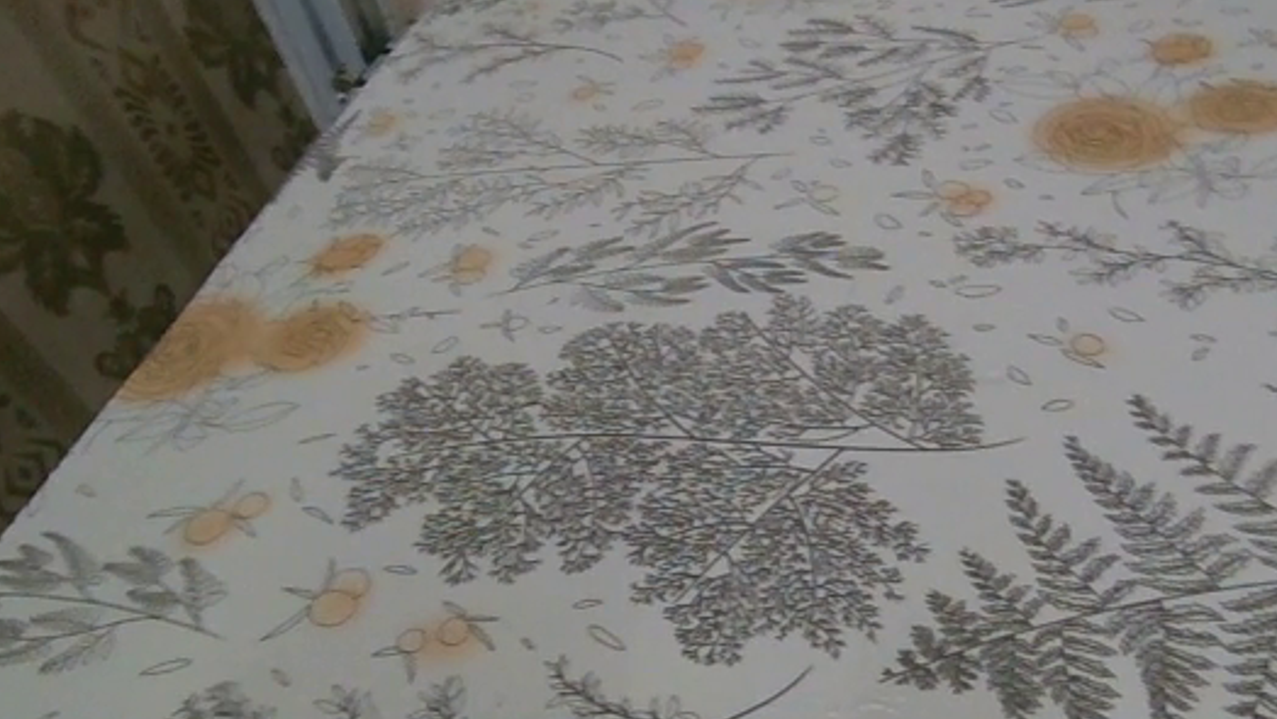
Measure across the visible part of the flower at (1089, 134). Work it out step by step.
Physical span ≈ 4.0 cm
Edge pixels: (1034, 134), (1175, 134)
Apparent span = 1175 − 1034 = 141 px
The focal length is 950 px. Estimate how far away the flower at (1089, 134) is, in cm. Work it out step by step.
Distance from the camera = focal length × physical span / apparent span = 950 × 4.0 / 141 = 27.0 cm
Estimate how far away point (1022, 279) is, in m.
0.245
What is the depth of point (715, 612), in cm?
19.4
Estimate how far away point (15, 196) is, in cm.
31.5
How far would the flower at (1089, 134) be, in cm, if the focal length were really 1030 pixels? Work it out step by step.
Distance from the camera = focal length × physical span / apparent span = 1030 × 4.0 / 141 = 29.2 cm
